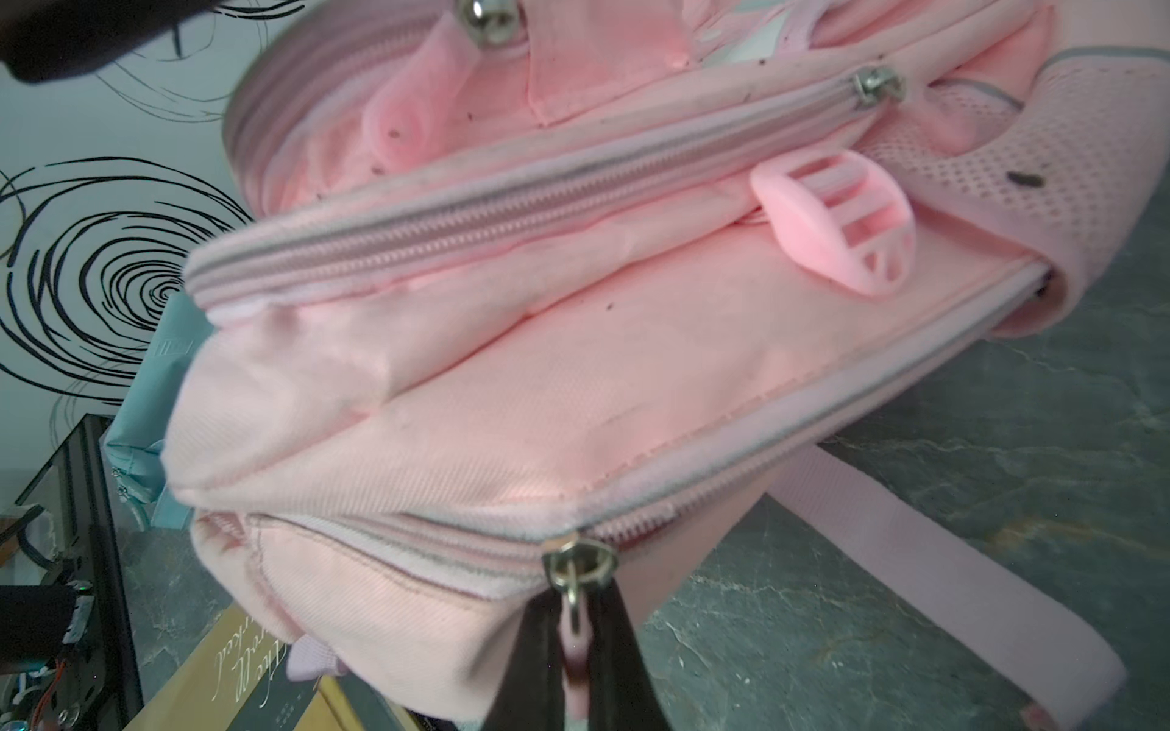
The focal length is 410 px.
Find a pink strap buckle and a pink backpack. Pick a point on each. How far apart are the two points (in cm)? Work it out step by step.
Pink strap buckle: pixel (835, 204), depth ≈ 9.5 cm
Pink backpack: pixel (627, 234), depth ≈ 8.7 cm
Gap in the image plane ≈ 5.0 cm
Depth gap = 9.5 - 8.7 = 0.8 cm
Straight-line distance = √(gap in the image plane² + depth gap²) = √(5.0² + 0.8²) = 5.1 cm
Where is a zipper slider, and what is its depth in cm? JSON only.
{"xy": [567, 559], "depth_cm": 7.4}
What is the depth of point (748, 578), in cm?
19.1
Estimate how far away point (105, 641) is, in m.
0.349
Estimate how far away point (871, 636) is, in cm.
16.7
